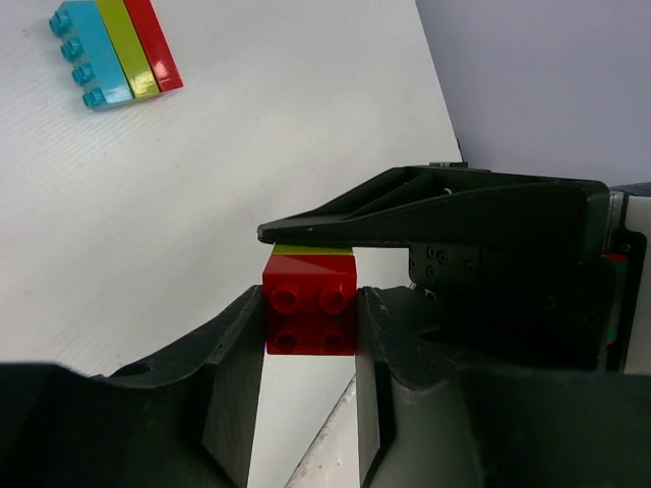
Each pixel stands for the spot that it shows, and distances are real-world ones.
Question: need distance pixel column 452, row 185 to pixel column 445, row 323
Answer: about 5.7cm

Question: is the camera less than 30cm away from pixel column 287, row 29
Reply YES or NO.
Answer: NO

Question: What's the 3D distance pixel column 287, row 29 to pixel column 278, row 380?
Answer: about 37.3cm

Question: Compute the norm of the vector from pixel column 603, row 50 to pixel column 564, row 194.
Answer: about 57.7cm

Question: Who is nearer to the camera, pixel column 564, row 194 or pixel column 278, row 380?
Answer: pixel column 564, row 194

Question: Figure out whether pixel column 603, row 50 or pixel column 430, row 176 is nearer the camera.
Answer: pixel column 430, row 176

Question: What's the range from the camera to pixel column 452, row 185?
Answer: about 16.4cm

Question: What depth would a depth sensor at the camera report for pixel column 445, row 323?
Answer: about 15.9cm

